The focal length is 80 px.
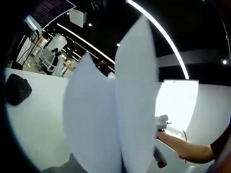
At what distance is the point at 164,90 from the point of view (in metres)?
3.023

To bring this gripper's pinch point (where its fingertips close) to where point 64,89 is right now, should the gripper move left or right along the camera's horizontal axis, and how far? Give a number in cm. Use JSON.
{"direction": "left", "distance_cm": 31.9}

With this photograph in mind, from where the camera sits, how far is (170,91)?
2.745 meters

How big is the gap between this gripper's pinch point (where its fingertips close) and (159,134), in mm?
277

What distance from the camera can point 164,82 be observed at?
3221 mm

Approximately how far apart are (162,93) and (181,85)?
966mm

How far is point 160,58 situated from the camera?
236.8 cm

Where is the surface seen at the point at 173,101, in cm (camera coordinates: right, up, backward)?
(194.2, -56.5, -235.7)

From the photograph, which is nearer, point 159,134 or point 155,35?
point 159,134

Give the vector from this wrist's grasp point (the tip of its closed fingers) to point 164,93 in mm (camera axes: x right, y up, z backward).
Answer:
(1827, -239, -2813)

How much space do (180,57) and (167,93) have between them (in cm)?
181.2

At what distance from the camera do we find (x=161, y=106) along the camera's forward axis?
2.699m

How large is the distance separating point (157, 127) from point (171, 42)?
71.23 inches

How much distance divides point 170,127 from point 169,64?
2.211 meters

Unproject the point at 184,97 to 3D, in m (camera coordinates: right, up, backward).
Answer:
(2.229, -0.396, -2.046)

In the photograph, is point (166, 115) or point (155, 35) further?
point (155, 35)

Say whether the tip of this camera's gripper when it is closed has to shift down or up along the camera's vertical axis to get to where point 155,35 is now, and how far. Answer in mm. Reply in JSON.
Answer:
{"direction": "up", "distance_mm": 1542}

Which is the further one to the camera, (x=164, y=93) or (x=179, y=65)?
(x=164, y=93)

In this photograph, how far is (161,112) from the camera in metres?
2.567

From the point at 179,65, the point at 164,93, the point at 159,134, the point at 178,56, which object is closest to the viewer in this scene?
the point at 159,134

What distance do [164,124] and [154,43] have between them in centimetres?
242.9

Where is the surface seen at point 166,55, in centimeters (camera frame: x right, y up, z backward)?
(147.2, 105.0, -206.5)

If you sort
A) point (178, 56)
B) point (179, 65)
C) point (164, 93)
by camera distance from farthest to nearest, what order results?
point (164, 93), point (179, 65), point (178, 56)

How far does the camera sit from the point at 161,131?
10.59 inches

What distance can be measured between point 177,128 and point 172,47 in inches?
93.18

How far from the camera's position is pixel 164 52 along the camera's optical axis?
203.9 centimetres

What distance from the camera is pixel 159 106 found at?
2.770 meters
